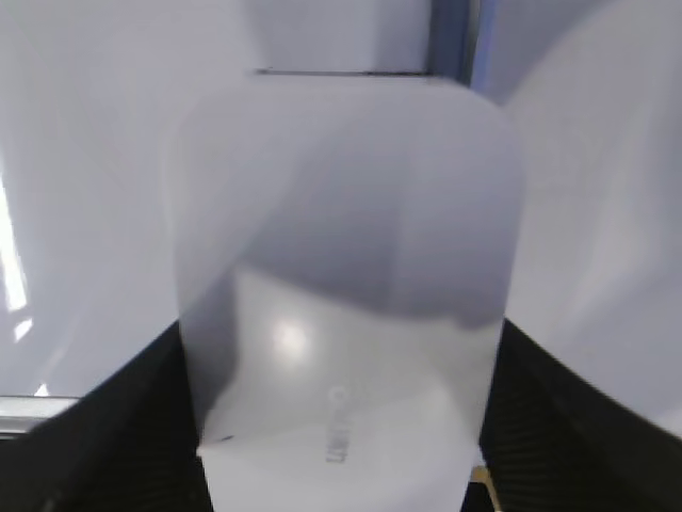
What's the camera depth reading for the eraser @ 341,277, in inches?
3.7
How far is the spot at pixel 406,258 to the eraser @ 341,277, in inches?
0.5
Could you check which is nearer to the camera, the spot at pixel 406,258 or the spot at pixel 486,15?
spot at pixel 406,258
Tell me the distance between the camera and the spot at pixel 66,137. In inches, please.
6.5
Tell me the distance from the viewpoint to the spot at pixel 169,86. In inches, please.
6.3
depth from camera for the spot at pixel 91,441
In inches, please.
2.8
Can you tell if the spot at pixel 225,157 is closer to the camera than the spot at pixel 506,68? (Y/N)
Y
